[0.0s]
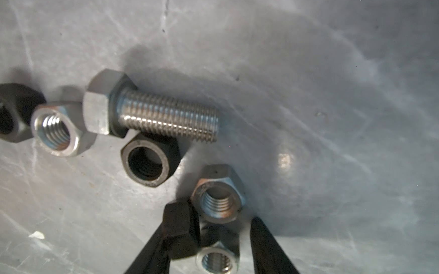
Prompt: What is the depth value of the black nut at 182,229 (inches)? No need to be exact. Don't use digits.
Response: three inches

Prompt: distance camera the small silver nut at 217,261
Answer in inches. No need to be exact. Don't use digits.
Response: four inches

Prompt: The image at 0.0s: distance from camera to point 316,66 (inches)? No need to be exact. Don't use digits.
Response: three inches

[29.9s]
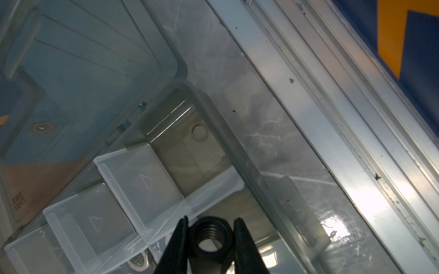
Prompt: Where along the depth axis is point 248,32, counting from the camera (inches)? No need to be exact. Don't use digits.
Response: six inches

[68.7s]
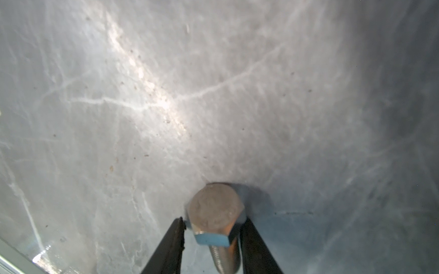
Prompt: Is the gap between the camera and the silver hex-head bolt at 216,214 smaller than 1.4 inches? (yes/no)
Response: no

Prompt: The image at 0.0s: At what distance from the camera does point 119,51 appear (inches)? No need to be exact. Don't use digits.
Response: three inches

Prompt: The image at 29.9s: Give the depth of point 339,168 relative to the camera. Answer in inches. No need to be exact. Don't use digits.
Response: six inches

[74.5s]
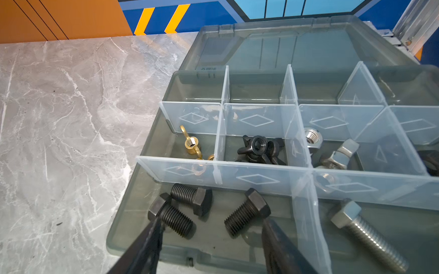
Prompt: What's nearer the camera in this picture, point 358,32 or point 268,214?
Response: point 268,214

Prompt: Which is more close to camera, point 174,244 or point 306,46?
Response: point 174,244

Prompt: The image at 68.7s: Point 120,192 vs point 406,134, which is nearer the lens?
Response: point 406,134

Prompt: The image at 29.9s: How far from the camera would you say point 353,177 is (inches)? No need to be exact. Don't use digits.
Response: six inches

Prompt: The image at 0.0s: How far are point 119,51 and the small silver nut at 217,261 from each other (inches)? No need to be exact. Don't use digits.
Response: four inches

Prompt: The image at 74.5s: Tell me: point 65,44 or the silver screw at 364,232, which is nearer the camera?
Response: the silver screw at 364,232

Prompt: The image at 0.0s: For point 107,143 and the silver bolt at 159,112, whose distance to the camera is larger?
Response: point 107,143

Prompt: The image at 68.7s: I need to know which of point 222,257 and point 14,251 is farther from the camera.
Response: point 14,251

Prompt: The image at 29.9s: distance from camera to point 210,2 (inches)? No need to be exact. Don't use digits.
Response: six inches

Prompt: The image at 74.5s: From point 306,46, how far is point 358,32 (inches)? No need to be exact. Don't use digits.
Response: four inches

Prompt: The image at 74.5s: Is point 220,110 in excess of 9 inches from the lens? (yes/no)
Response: no

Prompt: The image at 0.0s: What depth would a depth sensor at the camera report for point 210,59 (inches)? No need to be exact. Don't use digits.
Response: three inches

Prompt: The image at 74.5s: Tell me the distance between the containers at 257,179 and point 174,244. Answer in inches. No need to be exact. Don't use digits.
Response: four inches

